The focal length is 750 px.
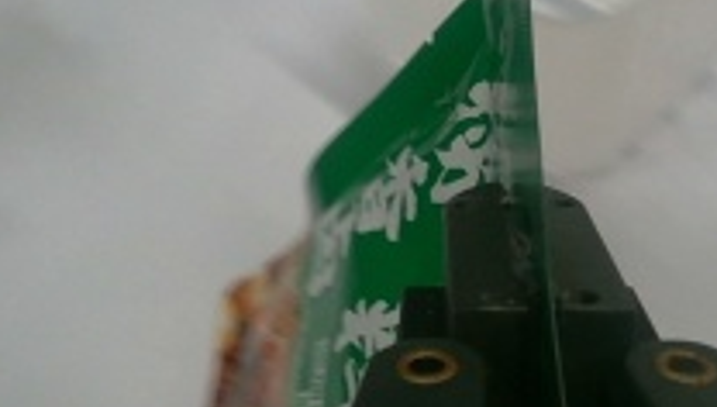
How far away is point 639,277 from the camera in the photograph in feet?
0.845

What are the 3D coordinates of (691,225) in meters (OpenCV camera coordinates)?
(0.123, 0.008, 0.264)

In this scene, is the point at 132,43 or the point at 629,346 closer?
the point at 629,346

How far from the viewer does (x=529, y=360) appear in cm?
8.2

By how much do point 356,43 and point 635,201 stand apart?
5.98 inches

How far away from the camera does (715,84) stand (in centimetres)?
29.5

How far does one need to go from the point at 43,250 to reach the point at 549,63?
0.225 m

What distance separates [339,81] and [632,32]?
156 millimetres

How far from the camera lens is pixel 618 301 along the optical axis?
7.9 cm

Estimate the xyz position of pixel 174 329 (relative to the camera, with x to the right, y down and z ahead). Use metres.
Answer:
(-0.069, 0.048, 0.294)

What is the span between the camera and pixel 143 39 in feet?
1.279

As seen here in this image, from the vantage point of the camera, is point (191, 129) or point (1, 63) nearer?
point (191, 129)

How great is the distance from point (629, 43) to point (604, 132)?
0.162 feet

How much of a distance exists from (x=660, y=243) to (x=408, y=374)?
0.218m

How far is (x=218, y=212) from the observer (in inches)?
12.57

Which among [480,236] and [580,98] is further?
[580,98]

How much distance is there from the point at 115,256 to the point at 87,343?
0.123 ft

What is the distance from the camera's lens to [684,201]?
269mm

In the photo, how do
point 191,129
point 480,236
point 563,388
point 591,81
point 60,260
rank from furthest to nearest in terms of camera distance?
point 191,129 → point 60,260 → point 591,81 → point 480,236 → point 563,388

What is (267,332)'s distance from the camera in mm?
282

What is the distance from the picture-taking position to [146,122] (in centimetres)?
35.7

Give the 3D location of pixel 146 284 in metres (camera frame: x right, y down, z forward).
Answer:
(-0.083, 0.032, 0.308)

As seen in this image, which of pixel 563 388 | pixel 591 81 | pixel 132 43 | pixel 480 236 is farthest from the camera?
pixel 132 43
